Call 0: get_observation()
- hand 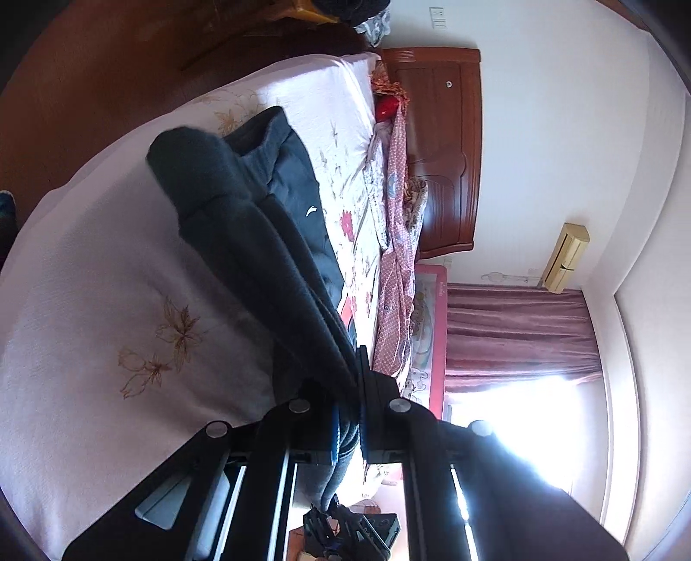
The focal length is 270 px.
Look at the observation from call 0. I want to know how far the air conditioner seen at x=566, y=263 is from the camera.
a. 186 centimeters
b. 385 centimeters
a
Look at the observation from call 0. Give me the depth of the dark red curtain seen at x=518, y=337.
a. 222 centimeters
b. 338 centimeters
a
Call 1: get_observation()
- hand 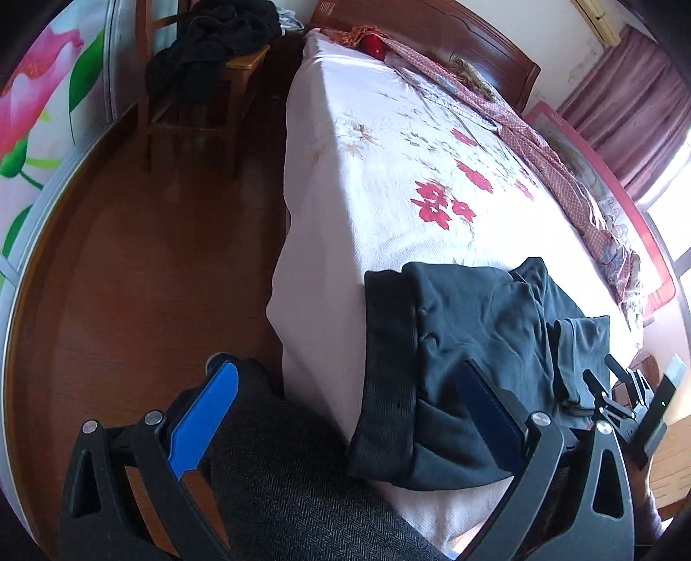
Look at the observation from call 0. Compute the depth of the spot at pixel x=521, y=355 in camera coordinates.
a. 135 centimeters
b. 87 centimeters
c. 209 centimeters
c
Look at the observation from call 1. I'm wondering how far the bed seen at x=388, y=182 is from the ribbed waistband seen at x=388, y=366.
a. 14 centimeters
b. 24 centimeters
b
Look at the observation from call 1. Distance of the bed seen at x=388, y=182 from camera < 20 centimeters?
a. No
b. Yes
a
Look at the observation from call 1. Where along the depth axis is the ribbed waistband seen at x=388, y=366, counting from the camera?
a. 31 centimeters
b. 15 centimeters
b
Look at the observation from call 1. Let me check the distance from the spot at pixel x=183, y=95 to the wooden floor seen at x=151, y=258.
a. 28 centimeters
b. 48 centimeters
b
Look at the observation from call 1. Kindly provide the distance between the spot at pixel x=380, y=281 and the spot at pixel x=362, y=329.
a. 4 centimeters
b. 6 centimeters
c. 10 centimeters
a
